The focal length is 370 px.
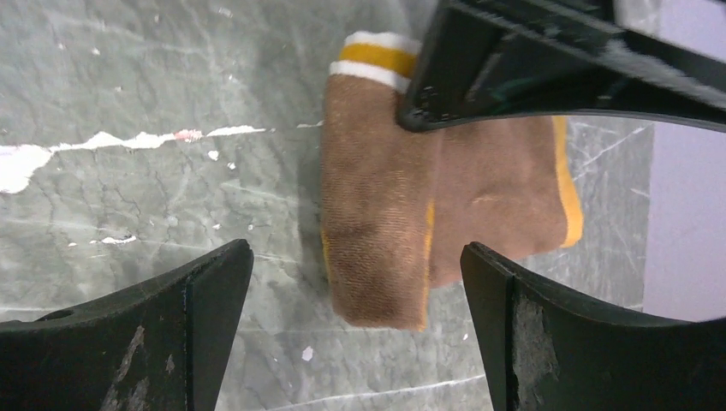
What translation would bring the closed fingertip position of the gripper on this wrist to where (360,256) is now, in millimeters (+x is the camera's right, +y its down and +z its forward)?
(1, 4, 14)

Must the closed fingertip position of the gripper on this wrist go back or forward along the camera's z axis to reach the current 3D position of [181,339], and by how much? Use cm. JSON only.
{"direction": "back", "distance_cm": 5.5}

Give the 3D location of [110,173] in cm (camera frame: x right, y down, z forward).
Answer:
(-9.6, -1.1, 13.6)

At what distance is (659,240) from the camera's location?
0.471 m

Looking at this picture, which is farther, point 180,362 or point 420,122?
point 420,122

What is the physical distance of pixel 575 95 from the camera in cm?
12.9

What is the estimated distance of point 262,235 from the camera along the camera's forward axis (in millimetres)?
173

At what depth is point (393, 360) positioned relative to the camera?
0.232 metres

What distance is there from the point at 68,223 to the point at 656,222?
583mm

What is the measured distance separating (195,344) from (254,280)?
7.1 centimetres

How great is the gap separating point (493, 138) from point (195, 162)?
17.1cm

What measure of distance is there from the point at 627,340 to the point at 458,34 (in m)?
0.104

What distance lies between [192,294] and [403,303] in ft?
0.289

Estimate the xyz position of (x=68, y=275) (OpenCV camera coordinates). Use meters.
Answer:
(-0.108, 0.026, 0.131)

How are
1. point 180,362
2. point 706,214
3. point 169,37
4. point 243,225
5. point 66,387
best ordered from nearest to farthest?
point 66,387 → point 180,362 → point 169,37 → point 243,225 → point 706,214

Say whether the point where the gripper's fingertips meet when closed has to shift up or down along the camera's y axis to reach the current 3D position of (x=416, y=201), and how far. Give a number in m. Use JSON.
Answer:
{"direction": "up", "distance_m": 0.020}

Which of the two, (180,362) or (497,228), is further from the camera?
(497,228)

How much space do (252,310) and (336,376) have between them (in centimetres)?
6.7

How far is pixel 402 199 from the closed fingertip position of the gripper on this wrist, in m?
0.035

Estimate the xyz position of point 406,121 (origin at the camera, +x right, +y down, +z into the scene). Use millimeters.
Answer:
(17, -38, 171)

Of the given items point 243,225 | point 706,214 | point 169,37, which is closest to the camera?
point 169,37

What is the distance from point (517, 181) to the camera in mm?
247

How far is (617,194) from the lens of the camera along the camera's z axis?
40.7 centimetres

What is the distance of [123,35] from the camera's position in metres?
0.134

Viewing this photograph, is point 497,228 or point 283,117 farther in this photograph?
point 497,228

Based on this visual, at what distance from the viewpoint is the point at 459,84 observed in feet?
0.475

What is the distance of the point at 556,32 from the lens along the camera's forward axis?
106 mm
